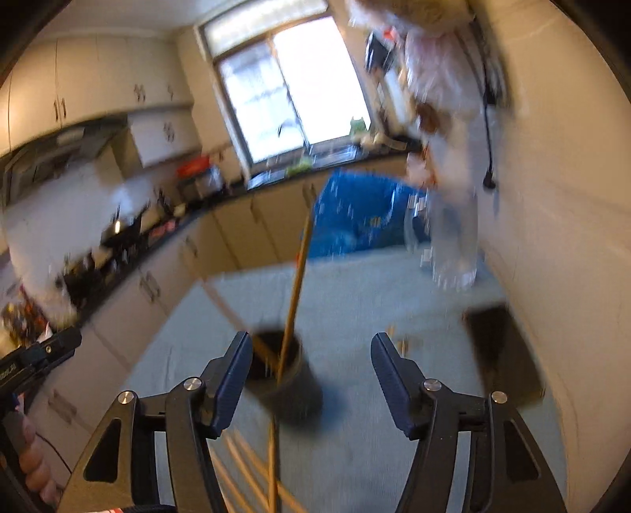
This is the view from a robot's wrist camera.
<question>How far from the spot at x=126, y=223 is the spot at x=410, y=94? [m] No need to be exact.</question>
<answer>1.51 m</answer>
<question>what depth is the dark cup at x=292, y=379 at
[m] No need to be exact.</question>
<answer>0.20 m</answer>
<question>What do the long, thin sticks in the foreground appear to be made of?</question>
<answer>They appear to be made of wood or bamboo.</answer>
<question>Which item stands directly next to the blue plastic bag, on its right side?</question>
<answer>A clear pitcher</answer>
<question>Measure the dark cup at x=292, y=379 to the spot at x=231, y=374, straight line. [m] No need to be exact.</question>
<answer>0.13 m</answer>
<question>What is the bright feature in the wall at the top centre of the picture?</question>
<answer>A window</answer>
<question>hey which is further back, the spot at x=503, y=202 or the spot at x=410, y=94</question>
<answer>The spot at x=410, y=94</answer>
